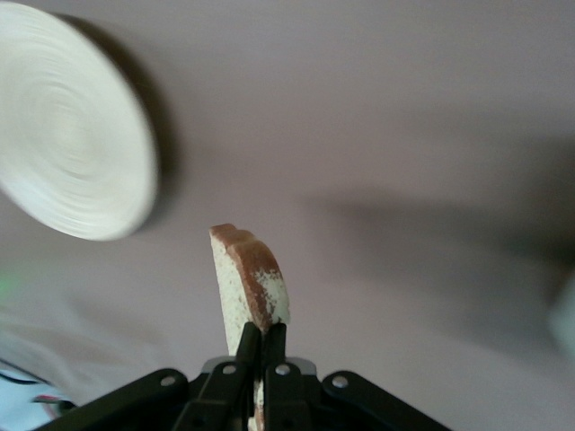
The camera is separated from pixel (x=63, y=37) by 38cm.
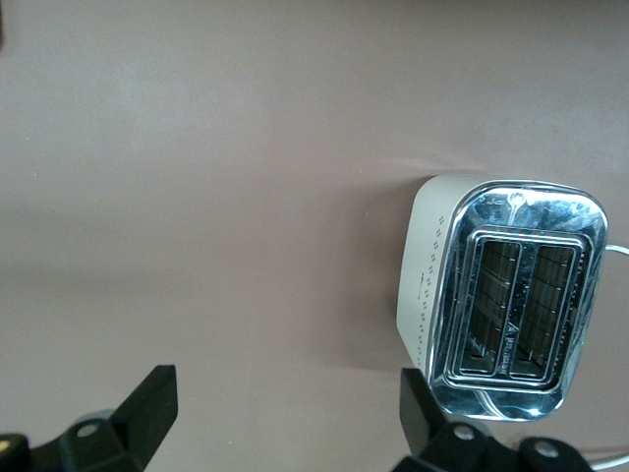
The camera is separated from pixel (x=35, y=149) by 52cm.
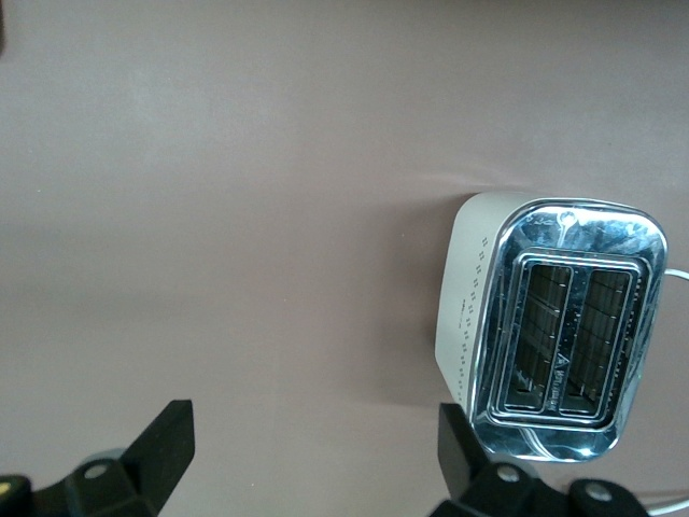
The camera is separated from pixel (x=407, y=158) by 51cm.
